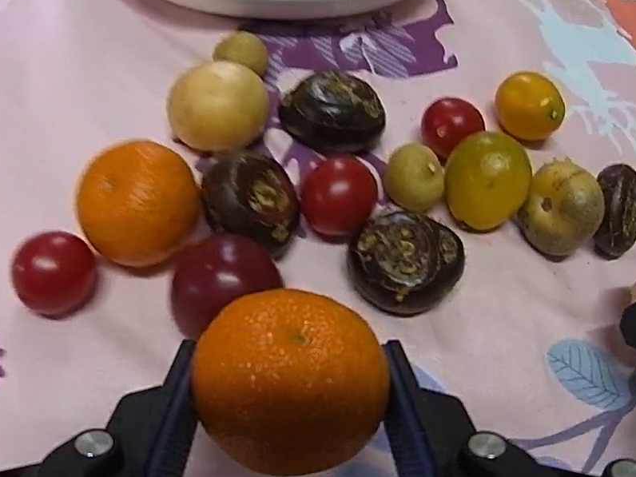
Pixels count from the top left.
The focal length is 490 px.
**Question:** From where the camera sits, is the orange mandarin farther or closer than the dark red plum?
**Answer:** Closer.

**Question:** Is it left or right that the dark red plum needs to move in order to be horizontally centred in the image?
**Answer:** Right.

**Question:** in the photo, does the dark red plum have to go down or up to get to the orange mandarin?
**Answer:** Down.

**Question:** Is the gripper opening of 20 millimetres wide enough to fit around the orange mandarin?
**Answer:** No.

